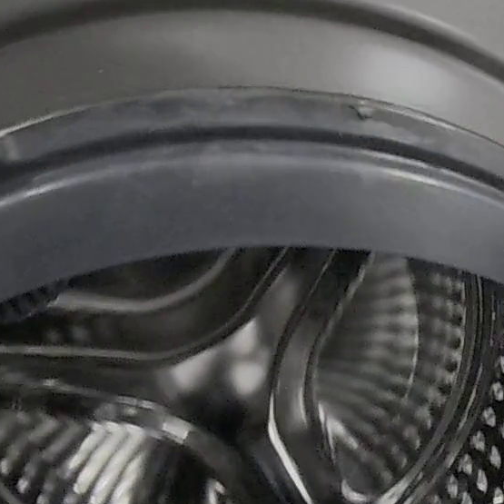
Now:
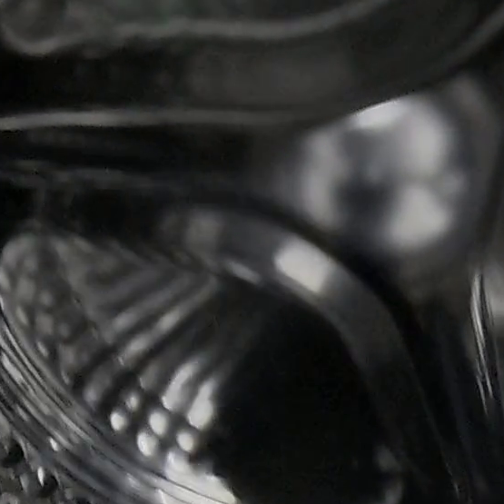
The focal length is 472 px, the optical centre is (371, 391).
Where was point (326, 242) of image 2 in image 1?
[186, 417]
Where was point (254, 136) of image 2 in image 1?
[138, 365]
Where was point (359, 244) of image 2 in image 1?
[205, 415]
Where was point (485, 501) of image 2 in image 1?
out of view
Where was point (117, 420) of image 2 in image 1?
out of view
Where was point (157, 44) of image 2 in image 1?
[72, 313]
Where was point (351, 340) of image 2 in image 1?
[213, 465]
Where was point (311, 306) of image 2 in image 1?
[188, 448]
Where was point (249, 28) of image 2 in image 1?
[128, 302]
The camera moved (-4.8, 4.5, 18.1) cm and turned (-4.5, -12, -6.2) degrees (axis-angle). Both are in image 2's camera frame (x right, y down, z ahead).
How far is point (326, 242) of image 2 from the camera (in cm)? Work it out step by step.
Match in image 1: (186, 417)
Lens distortion: too large to triangulate
Estimated depth ≈ 20.5 cm
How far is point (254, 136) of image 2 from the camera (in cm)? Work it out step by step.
Match in image 1: (138, 365)
Lens distortion: too large to triangulate
Estimated depth ≈ 18.3 cm
